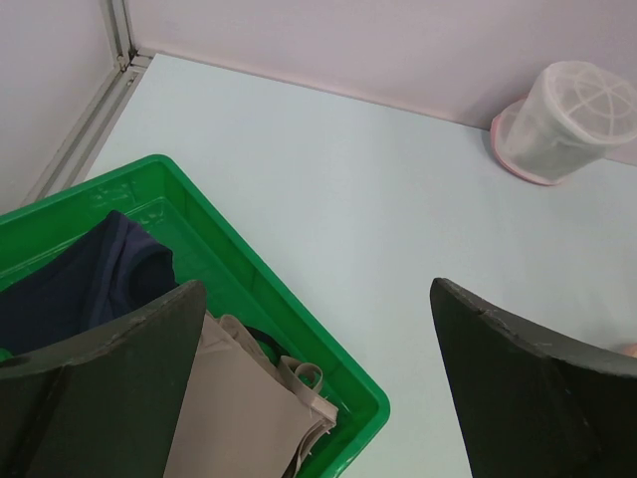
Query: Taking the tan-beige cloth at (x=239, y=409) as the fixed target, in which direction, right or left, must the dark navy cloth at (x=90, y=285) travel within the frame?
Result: Right.
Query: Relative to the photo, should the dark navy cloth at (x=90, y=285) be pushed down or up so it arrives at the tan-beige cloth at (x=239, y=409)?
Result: Down.
